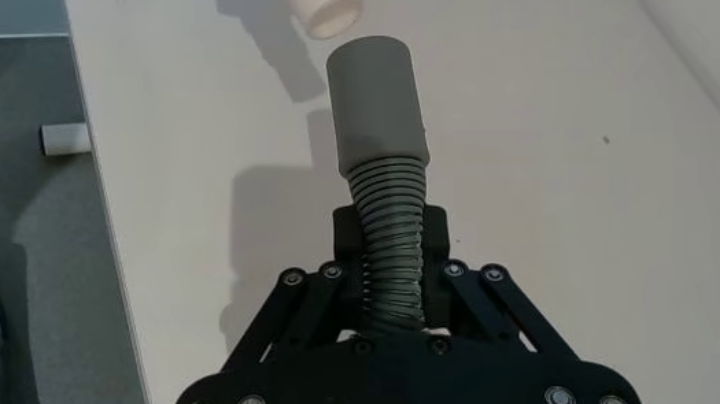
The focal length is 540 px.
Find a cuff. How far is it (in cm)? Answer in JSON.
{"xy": [376, 95], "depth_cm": 16.4}
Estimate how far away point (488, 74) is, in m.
0.360
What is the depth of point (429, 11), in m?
0.373
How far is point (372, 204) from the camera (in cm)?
15.8
